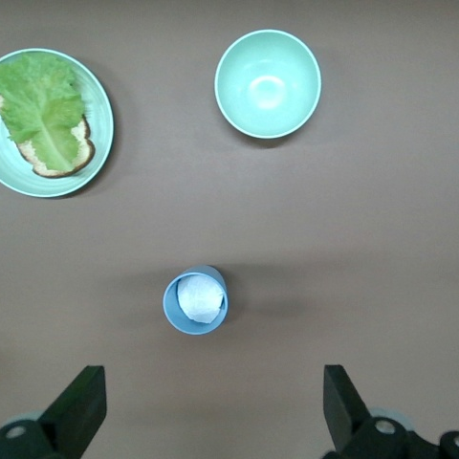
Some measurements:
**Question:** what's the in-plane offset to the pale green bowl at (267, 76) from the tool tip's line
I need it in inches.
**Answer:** 1.9 right, 9.8 up

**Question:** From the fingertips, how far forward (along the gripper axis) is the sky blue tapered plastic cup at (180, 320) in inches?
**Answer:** 12.2

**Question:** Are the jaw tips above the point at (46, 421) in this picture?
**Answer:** yes

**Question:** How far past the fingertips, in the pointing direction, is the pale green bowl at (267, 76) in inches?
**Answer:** 14.4

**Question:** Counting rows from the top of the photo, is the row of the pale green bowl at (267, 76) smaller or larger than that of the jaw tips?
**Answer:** smaller

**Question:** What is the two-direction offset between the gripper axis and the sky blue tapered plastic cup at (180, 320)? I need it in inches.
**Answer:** 2.6 left, 3.1 down

